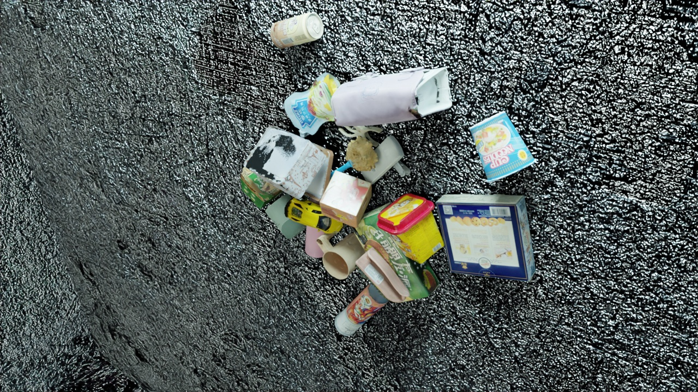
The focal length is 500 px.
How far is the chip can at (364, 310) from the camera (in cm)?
139.4
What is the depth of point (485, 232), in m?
1.042
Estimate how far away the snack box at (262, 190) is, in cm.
138.4
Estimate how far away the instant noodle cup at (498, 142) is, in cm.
93.4
